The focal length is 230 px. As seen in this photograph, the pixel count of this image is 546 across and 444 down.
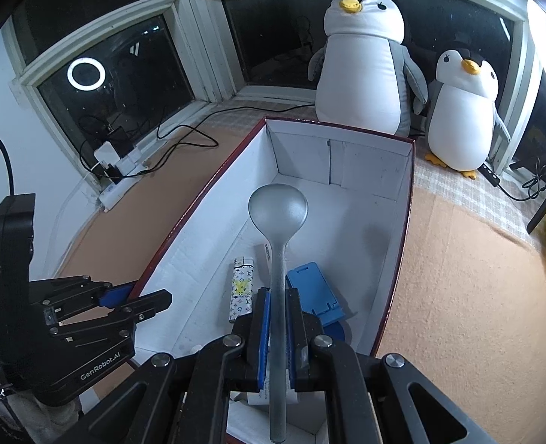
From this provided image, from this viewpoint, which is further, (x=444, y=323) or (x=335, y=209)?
(x=335, y=209)

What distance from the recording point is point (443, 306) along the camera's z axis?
0.643ft

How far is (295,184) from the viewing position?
342mm

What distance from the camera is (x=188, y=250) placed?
226mm

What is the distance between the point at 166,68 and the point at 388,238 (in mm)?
658

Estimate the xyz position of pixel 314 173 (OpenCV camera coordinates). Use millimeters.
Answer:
(60, -71, 328)

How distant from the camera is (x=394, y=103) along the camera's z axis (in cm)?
29.4

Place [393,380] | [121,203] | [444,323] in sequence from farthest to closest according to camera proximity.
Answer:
[121,203]
[444,323]
[393,380]

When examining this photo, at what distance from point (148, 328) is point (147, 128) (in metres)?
0.530

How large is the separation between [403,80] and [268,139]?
0.240 m

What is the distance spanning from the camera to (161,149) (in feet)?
1.669

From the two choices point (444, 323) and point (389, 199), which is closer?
point (444, 323)

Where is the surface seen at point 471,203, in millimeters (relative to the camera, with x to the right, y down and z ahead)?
(314, -35, 265)

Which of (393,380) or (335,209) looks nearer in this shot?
(393,380)

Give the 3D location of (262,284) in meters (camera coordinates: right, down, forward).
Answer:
(-0.013, 0.071, 0.258)

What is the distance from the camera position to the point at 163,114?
0.542 m

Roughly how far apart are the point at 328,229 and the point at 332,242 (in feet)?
0.065

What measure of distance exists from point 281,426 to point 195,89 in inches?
28.87

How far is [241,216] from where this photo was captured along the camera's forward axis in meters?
0.304

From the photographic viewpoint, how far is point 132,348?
0.373 feet

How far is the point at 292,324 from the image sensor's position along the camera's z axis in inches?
3.45

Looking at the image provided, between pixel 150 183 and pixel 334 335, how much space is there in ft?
1.419

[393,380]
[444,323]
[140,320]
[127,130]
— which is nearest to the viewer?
[393,380]
